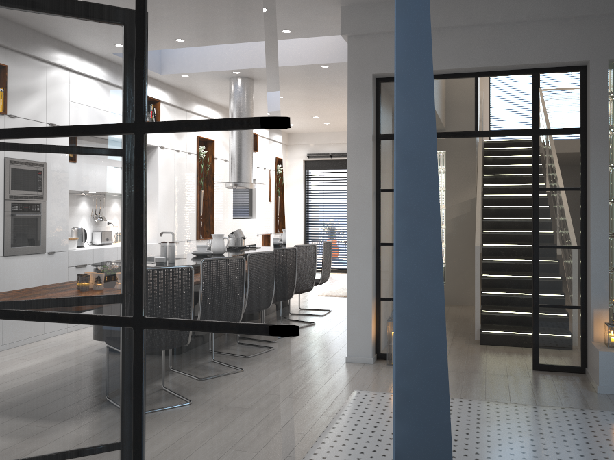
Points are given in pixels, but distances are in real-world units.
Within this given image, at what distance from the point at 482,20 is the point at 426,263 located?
14.5ft

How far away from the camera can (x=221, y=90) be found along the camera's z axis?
60.3 inches

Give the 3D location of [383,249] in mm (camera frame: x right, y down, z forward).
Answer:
(732, 186, 5822)

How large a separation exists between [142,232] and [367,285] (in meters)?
4.23

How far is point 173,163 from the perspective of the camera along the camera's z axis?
62.0 inches

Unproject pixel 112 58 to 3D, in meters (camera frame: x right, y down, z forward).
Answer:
(-0.52, -0.46, 1.62)

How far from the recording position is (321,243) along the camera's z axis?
1488cm

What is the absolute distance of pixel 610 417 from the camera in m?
4.13

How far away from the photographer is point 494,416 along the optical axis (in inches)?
163

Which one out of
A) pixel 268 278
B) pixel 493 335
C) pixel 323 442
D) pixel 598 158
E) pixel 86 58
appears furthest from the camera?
pixel 493 335

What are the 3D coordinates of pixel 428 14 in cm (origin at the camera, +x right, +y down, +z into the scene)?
(30, -54, 149)

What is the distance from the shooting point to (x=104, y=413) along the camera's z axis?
5.41 ft

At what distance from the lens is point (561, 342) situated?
5388 mm

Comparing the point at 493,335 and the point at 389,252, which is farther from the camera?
the point at 493,335

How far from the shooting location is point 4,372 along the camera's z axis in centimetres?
174

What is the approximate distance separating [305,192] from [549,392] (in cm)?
1035

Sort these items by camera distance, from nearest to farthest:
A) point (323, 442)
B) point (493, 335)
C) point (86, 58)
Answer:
point (86, 58)
point (323, 442)
point (493, 335)

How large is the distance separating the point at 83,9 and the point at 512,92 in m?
4.58

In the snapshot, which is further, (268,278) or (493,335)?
(493,335)

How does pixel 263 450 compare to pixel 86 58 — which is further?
pixel 86 58

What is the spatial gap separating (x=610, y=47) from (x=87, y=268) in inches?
193

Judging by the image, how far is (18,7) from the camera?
5.59 feet

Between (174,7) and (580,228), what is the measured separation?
4675 millimetres
